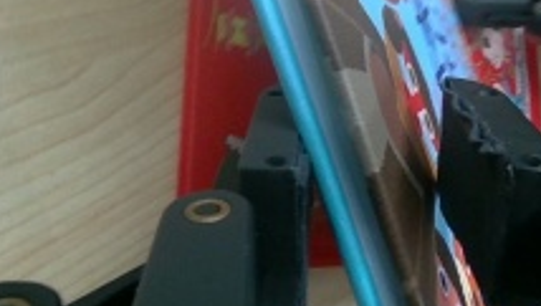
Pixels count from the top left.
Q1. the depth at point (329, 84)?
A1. 0.088 meters.

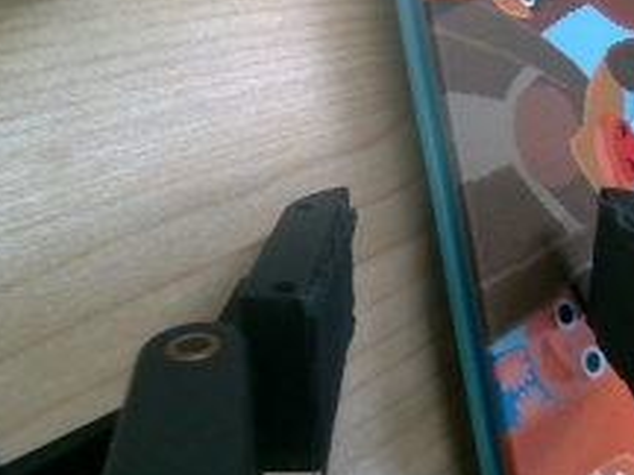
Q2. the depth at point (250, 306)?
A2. 0.072 meters.

